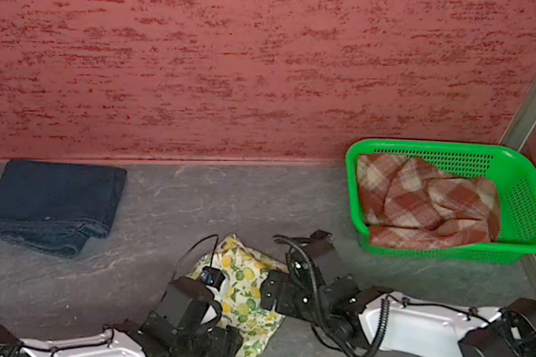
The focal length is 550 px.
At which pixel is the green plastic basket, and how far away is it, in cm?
(527, 220), 108.6 cm
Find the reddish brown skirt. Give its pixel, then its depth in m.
(405, 204), 1.112 m
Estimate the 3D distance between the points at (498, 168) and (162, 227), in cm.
71.2
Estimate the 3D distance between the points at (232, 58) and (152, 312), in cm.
55.0
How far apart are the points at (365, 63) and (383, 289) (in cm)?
52.8
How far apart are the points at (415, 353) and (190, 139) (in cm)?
73.0
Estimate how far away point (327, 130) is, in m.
1.200
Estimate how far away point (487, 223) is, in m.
1.064
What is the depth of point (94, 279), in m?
1.046
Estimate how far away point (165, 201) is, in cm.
117.3
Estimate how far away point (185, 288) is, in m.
0.728
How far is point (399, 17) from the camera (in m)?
0.990
